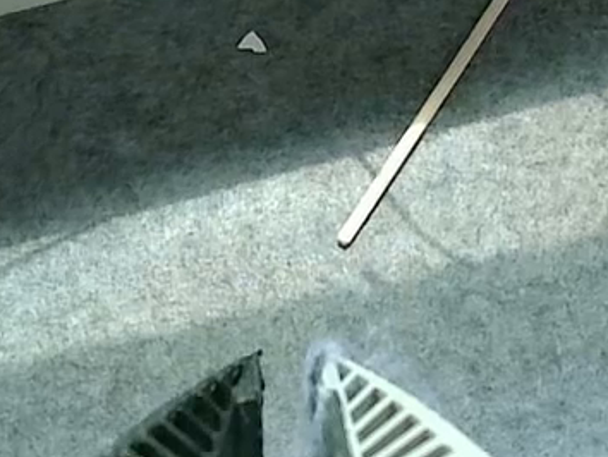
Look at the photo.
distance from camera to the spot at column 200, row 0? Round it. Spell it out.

Thirty-four centimetres

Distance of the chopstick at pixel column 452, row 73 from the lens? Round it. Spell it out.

Thirty-one centimetres

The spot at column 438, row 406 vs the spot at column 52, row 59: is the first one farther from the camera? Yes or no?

No

